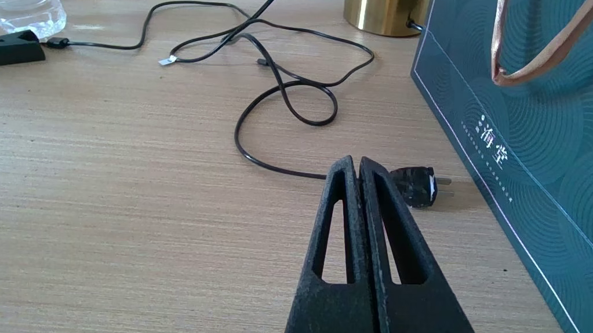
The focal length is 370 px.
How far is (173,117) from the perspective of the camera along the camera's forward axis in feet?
1.204

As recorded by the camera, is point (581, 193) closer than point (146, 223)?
Yes

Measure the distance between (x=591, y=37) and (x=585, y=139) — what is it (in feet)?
0.173

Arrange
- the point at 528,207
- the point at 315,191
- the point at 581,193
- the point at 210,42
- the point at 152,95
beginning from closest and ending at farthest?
the point at 581,193 → the point at 528,207 → the point at 315,191 → the point at 152,95 → the point at 210,42

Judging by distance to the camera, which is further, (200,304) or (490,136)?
(490,136)

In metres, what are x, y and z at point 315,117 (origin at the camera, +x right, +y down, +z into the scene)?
(0.019, -0.048, 0.368)

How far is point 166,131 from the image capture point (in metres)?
0.352

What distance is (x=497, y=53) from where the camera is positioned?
227mm

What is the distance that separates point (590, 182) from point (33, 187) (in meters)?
0.381

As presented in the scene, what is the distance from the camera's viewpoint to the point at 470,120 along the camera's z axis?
0.985ft

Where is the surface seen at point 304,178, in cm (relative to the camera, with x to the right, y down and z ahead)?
(0.7, 1.0, 31.0)

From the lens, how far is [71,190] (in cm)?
30.3

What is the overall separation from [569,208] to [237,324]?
8.26 inches

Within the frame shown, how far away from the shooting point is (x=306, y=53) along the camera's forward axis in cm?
45.4

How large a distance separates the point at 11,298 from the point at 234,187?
155 millimetres

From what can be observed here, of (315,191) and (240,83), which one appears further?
(240,83)

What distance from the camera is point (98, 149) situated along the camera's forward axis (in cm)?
33.5

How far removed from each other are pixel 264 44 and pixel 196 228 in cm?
27.6

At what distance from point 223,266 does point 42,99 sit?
0.890 ft

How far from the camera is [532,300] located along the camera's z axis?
0.232 meters

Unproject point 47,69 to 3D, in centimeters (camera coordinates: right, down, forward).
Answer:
(-26.5, -10.4, 42.5)

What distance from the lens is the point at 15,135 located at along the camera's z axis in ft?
1.144

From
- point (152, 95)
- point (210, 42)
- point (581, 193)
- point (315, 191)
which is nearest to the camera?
point (581, 193)
